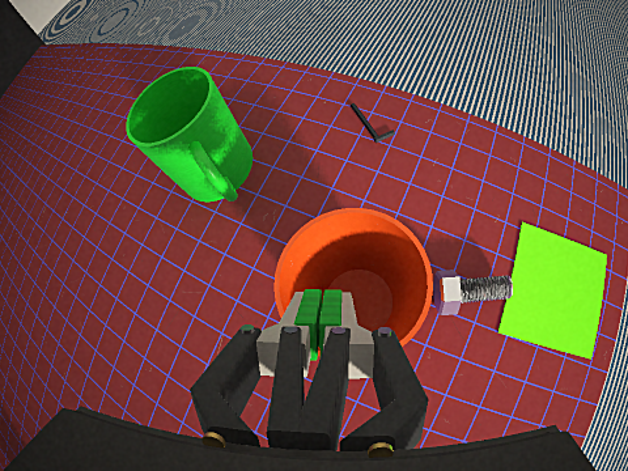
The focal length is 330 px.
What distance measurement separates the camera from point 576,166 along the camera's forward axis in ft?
0.881

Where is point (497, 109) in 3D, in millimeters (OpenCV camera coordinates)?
(722, -508, 1109)

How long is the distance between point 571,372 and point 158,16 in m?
2.582

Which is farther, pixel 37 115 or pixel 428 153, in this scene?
pixel 37 115

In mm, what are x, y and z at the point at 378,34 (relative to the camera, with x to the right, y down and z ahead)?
(283, -941, 1332)

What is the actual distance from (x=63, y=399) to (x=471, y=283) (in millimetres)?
450

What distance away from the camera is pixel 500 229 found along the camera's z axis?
26.4cm

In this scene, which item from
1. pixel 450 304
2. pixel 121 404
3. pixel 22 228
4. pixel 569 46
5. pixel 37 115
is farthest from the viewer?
pixel 569 46

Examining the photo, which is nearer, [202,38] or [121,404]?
[121,404]

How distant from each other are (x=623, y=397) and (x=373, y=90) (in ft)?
4.204

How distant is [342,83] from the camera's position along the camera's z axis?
0.344 m

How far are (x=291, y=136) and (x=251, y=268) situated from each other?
0.140 meters

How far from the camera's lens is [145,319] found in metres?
0.293

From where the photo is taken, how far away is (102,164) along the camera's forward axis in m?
0.372

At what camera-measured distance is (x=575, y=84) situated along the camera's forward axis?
3.601 ft

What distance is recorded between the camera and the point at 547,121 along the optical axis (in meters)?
1.060

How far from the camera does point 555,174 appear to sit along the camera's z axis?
0.270 metres

